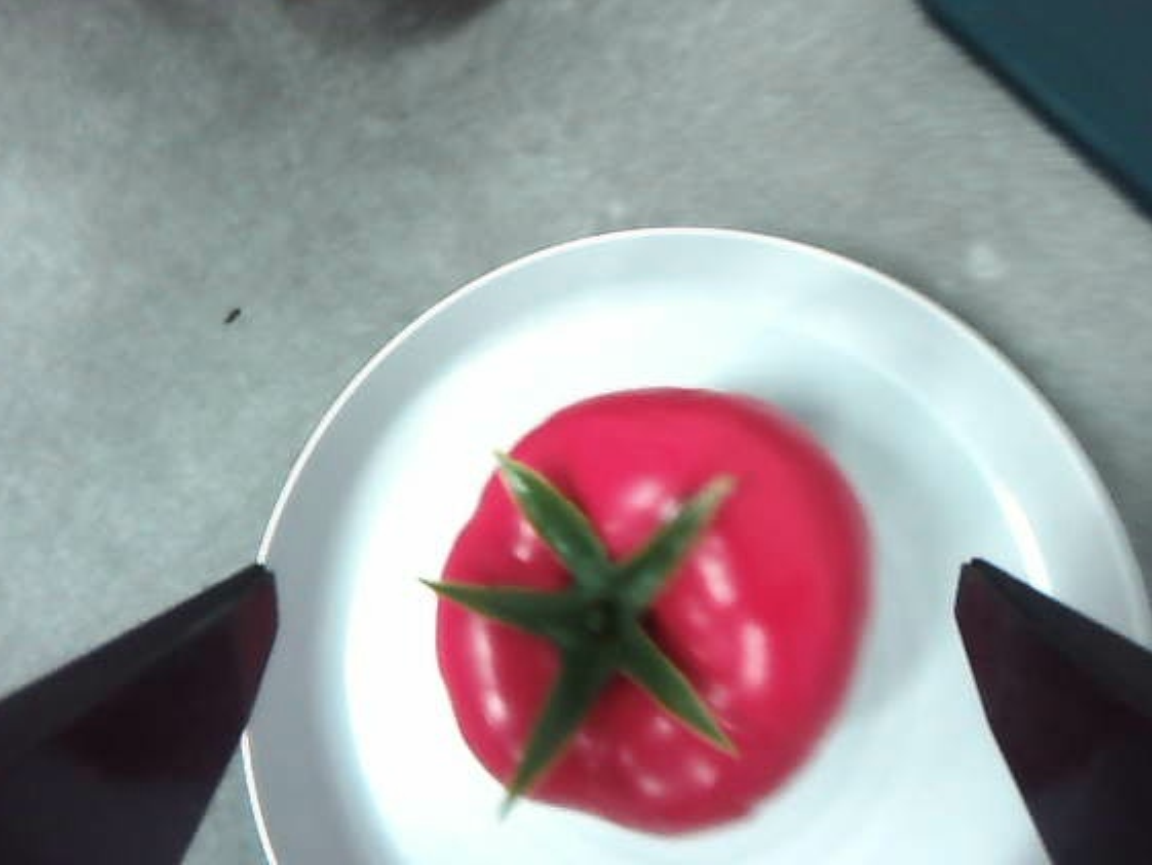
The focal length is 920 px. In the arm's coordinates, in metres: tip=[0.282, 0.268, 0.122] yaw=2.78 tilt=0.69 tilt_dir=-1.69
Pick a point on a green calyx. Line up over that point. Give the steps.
Green calyx: at (592, 617)
Spot straight below the gripper: (647, 601)
Offset right in the picture: about -0.009 m
Offset up in the picture: about -0.002 m
Picture right, in the arm's axes = (cos(yaw), sin(yaw)) = (cos(2.78), sin(2.78)) = (-0.935, 0.354)
Picture up, in the arm's axes = (-sin(yaw), cos(yaw)) = (-0.354, -0.935)
Move = offset right * picture right + offset up * picture up = -0.009 * (-0.935, 0.354) + (-0.002) * (-0.354, -0.935) = (0.009, -0.001) m
Goal = tip + move = (0.282, 0.268) + (0.009, -0.001) = (0.291, 0.267) m
Length of the move = sqrt(0.009^2 + (-0.001)^2) = 0.009 m
Lined up before moving (within 0.02 m)? 0.009 < 0.02, so yes
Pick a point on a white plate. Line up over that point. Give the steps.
White plate: at (966, 469)
Spot straight below the gripper: (647, 601)
Offset right in the picture: about 0.060 m
Offset up in the picture: about 0.032 m
Picture right, in the arm's axes = (cos(yaw), sin(yaw)) = (cos(2.78), sin(2.78)) = (-0.935, 0.354)
Picture up, in the arm's axes = (-sin(yaw), cos(yaw)) = (-0.354, -0.935)
Move = offset right * picture right + offset up * picture up = 0.060 * (-0.935, 0.354) + 0.032 * (-0.354, -0.935) = (-0.067, -0.009) m
Goal = tip + move = (0.282, 0.268) + (-0.067, -0.009) = (0.215, 0.259) m
Length of the move = sqrt((-0.067)^2 + (-0.009)^2) = 0.068 m
Lined up before moving (within 0.02 m)? 0.068 >= 0.02, so no
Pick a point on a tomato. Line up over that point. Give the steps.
Tomato: at (748, 623)
Spot straight below the gripper: (647, 601)
Offset right in the picture: about 0.015 m
Offset up in the picture: about -0.003 m
Picture right, in the arm's axes = (cos(yaw), sin(yaw)) = (cos(2.78), sin(2.78)) = (-0.935, 0.354)
Picture up, in the arm's axes = (-sin(yaw), cos(yaw)) = (-0.354, -0.935)
Move = offset right * picture right + offset up * picture up = 0.015 * (-0.935, 0.354) + (-0.003) * (-0.354, -0.935) = (-0.013, 0.008) m
Goal = tip + move = (0.282, 0.268) + (-0.013, 0.008) = (0.269, 0.276) m
Length of the move = sqrt((-0.013)^2 + 0.008^2) = 0.015 m
Lined up before moving (within 0.02 m)? 0.015 < 0.02, so yes
